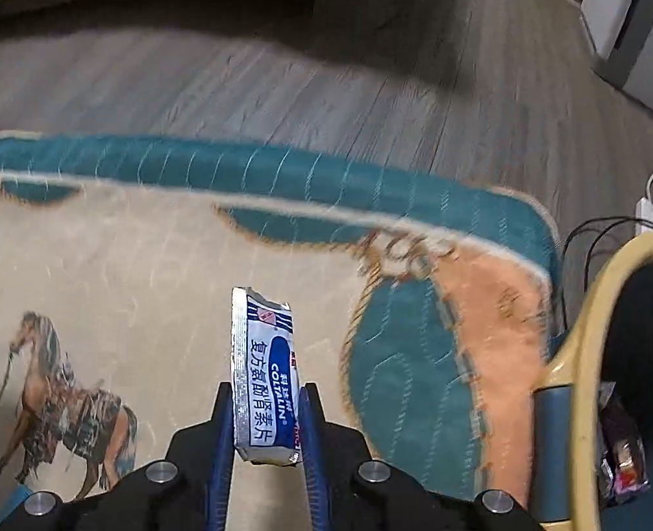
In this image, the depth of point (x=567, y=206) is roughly 54.2cm.
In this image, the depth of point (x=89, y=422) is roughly 17.5cm.
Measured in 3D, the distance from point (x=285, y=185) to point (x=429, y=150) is 41.5cm.
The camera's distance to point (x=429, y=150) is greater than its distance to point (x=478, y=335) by 38.6cm.
